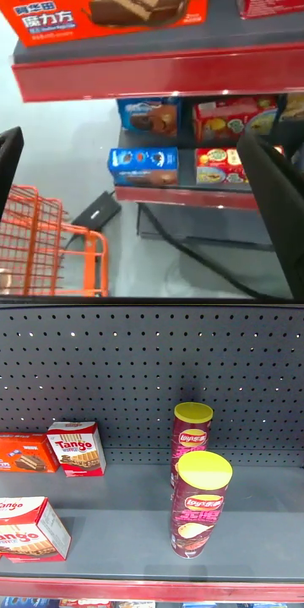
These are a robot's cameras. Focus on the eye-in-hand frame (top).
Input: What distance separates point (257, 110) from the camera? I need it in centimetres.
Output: The depth is 54.5 centimetres.
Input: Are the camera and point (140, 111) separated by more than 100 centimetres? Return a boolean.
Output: false
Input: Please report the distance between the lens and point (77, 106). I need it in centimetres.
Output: I'd estimate 126.8 centimetres.
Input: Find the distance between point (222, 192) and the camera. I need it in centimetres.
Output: I'd say 58.1 centimetres.
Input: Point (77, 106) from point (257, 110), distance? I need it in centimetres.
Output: Somewhere around 91.1 centimetres.
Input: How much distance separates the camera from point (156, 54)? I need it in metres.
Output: It's 0.237 metres away.
